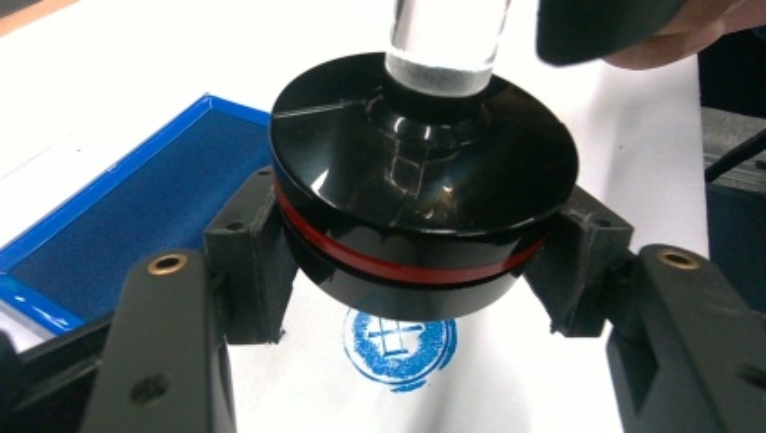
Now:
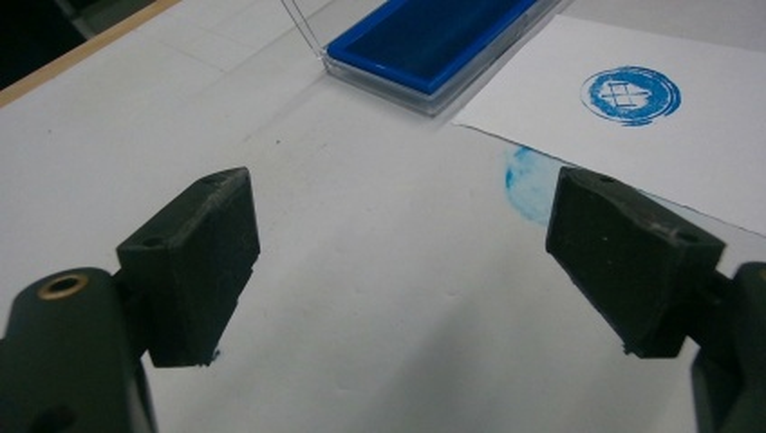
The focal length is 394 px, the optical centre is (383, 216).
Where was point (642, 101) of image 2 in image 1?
[414, 344]
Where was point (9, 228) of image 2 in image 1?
out of view
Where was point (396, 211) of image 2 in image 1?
out of view
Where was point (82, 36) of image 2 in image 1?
out of view
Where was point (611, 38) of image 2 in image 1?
hidden
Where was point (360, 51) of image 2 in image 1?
[32, 278]
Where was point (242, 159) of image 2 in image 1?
out of view
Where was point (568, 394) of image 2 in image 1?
out of view
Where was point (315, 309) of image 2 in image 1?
out of view
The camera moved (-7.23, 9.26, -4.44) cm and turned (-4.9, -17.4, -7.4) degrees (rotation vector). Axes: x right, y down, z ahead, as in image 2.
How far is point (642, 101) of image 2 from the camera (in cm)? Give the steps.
Same point in image 1: (414, 344)
Lens distortion: small
With the camera's turn undone = (414, 344) rotated by (4.9, 17.4, 7.4) degrees = (523, 326)
Parallax in y = 326 − 101 = 225 px
Pixels from centre = 326 − 216 = 110 px
Depth = (focal length × move down − pixels from centre × move ahead) / parallax = (394 × 9.26 − 110 × (-4.44)) / 225 = (3648.44 − (-488.4)) / 225 = 4136.84 / 225 = 18.4 cm
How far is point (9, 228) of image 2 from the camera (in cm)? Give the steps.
Same point in image 1: out of view, so can't triangulate
Estimated depth ≈ 22.4 cm
